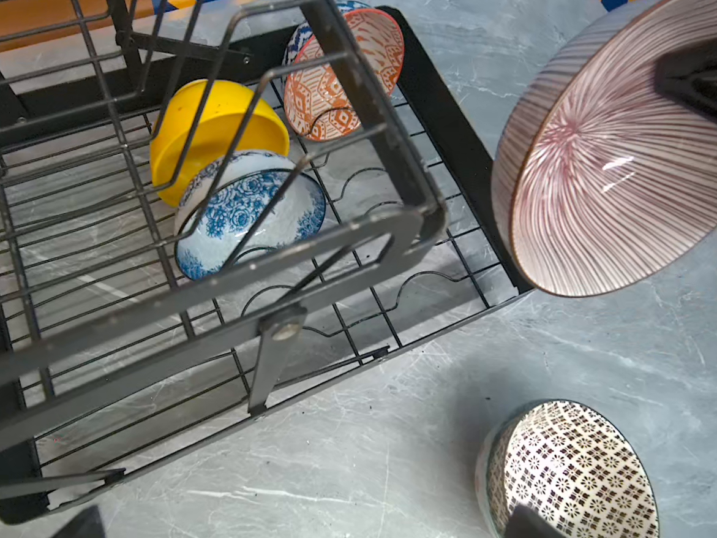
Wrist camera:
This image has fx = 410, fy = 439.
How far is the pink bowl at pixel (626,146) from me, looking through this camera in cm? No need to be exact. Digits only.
22
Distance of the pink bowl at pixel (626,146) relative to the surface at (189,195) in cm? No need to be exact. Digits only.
24
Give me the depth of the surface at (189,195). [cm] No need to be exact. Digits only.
26
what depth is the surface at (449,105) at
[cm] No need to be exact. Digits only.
39
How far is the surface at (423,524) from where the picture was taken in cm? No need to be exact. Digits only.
32
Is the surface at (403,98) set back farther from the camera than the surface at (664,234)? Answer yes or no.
Yes.
